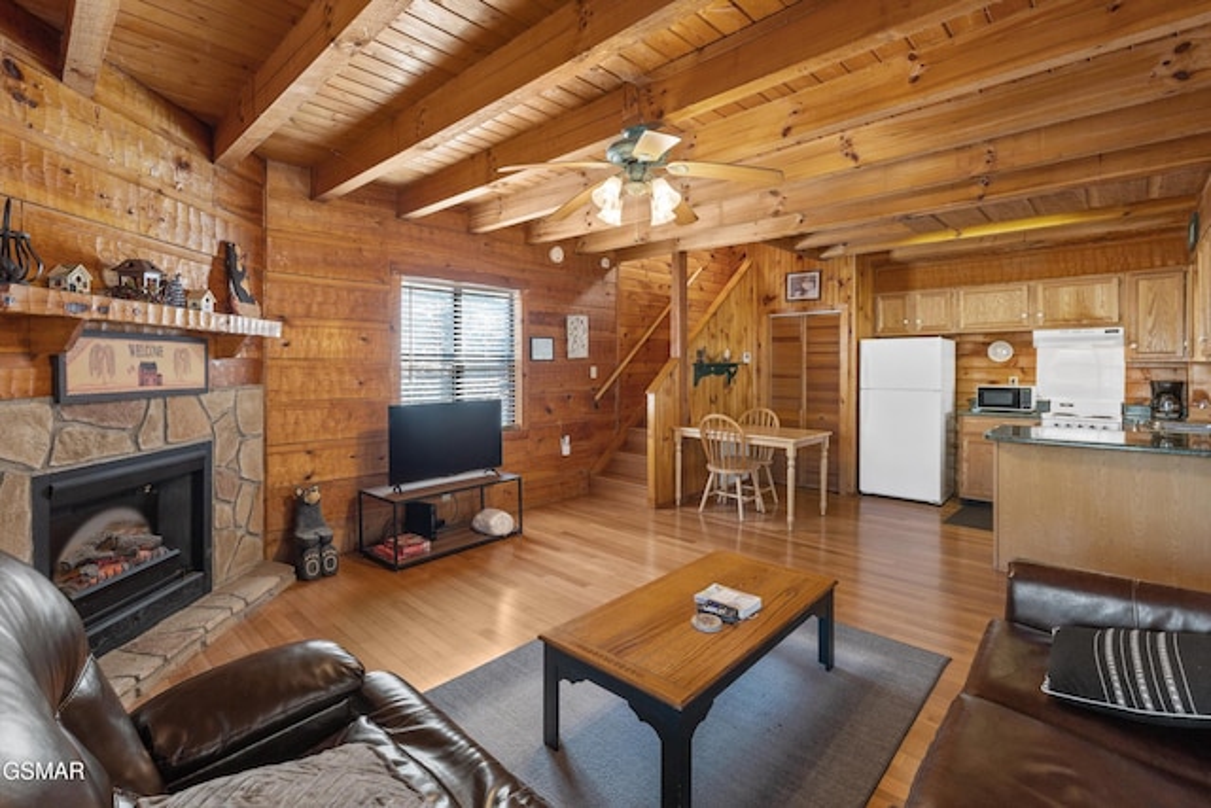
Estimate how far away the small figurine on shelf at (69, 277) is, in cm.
229.3
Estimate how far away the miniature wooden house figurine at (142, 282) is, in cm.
261.3
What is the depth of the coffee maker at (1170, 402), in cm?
487.5
